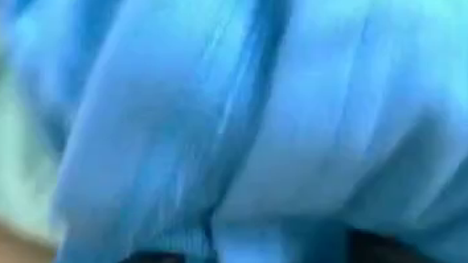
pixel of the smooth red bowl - Can't see any smooth red bowl.
end effector tip to the teal garment located at [332, 106] distance - 4.7 centimetres.
pixel of the cloth - [253, 257]
